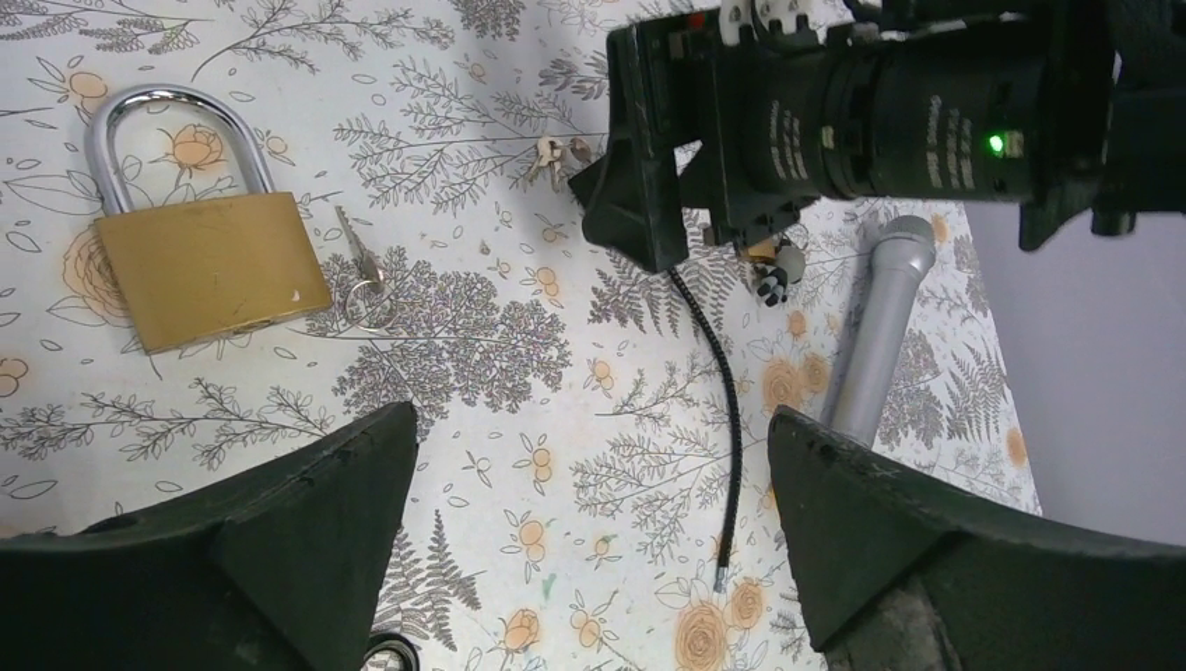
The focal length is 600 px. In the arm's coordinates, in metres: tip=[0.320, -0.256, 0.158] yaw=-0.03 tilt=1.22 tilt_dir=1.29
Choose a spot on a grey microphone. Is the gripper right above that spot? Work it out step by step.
Grey microphone: pixel (904, 252)
Spot straight below the gripper: (401, 455)
Gap right in the image: about 0.374 m
Gap up in the image: about 0.176 m
Image right, in the arm's axes = (cos(yaw), sin(yaw)) = (cos(-0.03), sin(-0.03)) = (1.000, -0.030)
Image up, in the arm's axes = (-sin(yaw), cos(yaw)) = (0.030, 1.000)
Move = gap right * image right + gap up * image up = 0.374 * (1.000, -0.030) + 0.176 * (0.030, 1.000) = (0.379, 0.165) m
Goal = tip + move = (0.320, -0.256) + (0.379, 0.165) = (0.699, -0.091) m
Distance to move = sqrt(0.379^2 + 0.165^2) = 0.413 m
Lined up (within 0.02 m)? 0.413 >= 0.02, so no
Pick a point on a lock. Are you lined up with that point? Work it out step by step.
Lock: pixel (216, 271)
Spot straight below the gripper: (401, 455)
Gap right in the image: about -0.081 m
Gap up in the image: about 0.062 m
Image right, in the arm's axes = (cos(yaw), sin(yaw)) = (cos(-0.03), sin(-0.03)) = (1.000, -0.030)
Image up, in the arm's axes = (-sin(yaw), cos(yaw)) = (0.030, 1.000)
Move = gap right * image right + gap up * image up = -0.081 * (1.000, -0.030) + 0.062 * (0.030, 1.000) = (-0.079, 0.064) m
Goal = tip + move = (0.320, -0.256) + (-0.079, 0.064) = (0.241, -0.192) m
Distance to move = sqrt((-0.079)^2 + 0.064^2) = 0.102 m
Lined up (within 0.02 m)? 0.102 >= 0.02, so no
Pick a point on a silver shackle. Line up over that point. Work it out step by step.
Silver shackle: pixel (146, 94)
Spot straight below the gripper: (401, 455)
Gap right in the image: about -0.115 m
Gap up in the image: about 0.132 m
Image right, in the arm's axes = (cos(yaw), sin(yaw)) = (cos(-0.03), sin(-0.03)) = (1.000, -0.030)
Image up, in the arm's axes = (-sin(yaw), cos(yaw)) = (0.030, 1.000)
Move = gap right * image right + gap up * image up = -0.115 * (1.000, -0.030) + 0.132 * (0.030, 1.000) = (-0.111, 0.135) m
Goal = tip + move = (0.320, -0.256) + (-0.111, 0.135) = (0.209, -0.121) m
Distance to move = sqrt((-0.111)^2 + 0.135^2) = 0.175 m
Already lined up (within 0.02 m)? 0.175 >= 0.02, so no
